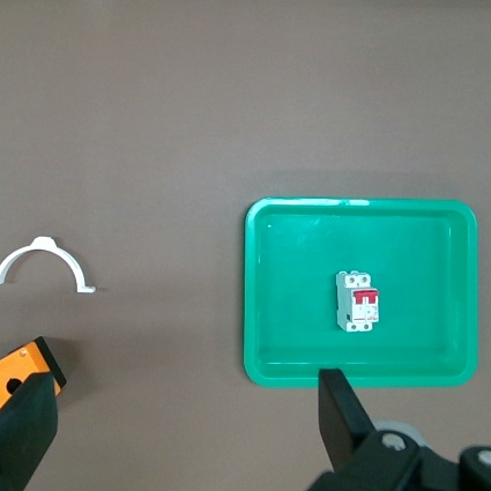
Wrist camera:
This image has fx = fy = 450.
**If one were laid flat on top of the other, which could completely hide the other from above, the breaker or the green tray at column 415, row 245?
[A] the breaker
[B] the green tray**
[B] the green tray

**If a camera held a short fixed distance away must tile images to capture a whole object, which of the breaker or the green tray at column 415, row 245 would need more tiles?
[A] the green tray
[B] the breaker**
[A] the green tray

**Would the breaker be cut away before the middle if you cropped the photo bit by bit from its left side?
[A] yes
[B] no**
[B] no

